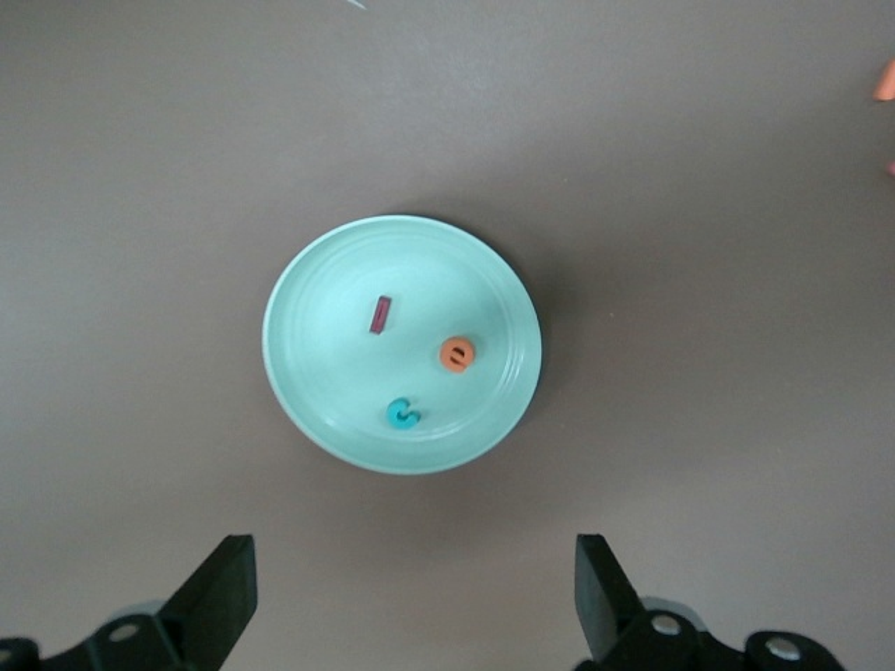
the green plate @ (337,373) in-plane fingertip correction = Left by 7.6 centimeters, then up by 1.6 centimeters
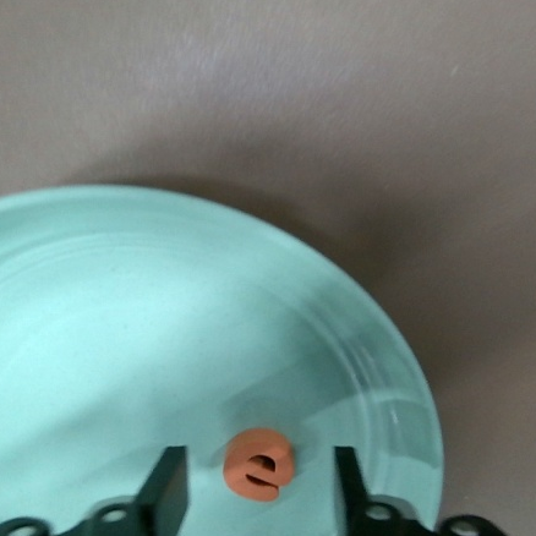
the green plate @ (85,329) in-plane fingertip correction = Left by 5.2 centimeters, then up by 5.2 centimeters
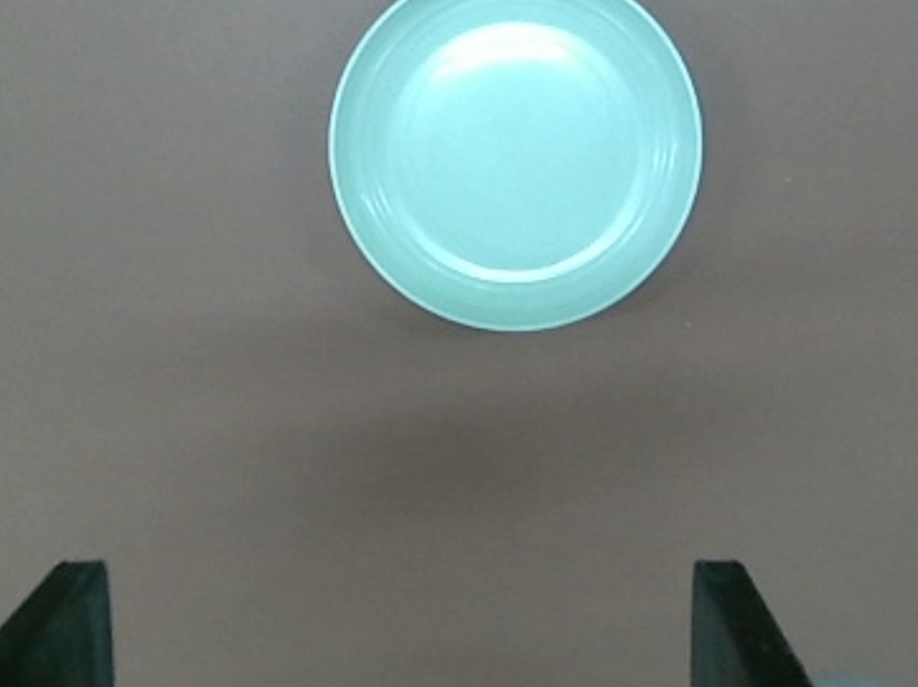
the green plate @ (517,115) in-plane fingertip correction = Right by 3.8 centimeters, then up by 8.0 centimeters
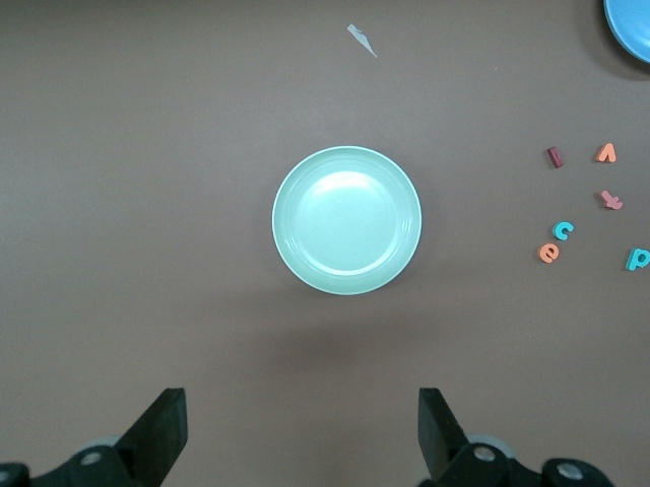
the green plate @ (346,208) in-plane fingertip correction = Right by 3.5 centimeters, then up by 8.3 centimeters
